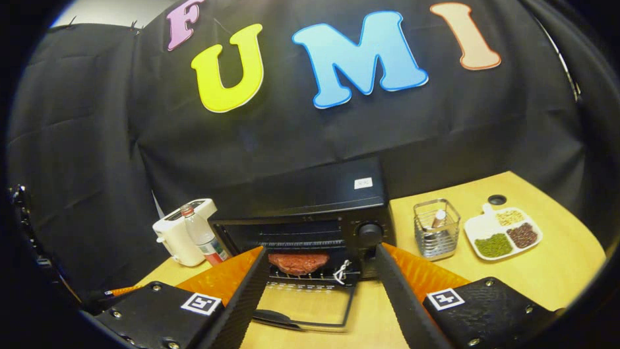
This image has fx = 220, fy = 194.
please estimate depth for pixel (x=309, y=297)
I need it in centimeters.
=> approximately 32.5 centimeters
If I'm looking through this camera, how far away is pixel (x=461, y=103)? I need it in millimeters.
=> approximately 454 millimeters
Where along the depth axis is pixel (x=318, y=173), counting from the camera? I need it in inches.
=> approximately 19.3 inches
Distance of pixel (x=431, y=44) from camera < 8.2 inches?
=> no
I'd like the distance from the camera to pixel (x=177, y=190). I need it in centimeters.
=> approximately 80.0 centimeters
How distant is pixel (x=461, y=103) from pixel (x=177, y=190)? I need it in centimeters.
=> approximately 111.4 centimeters
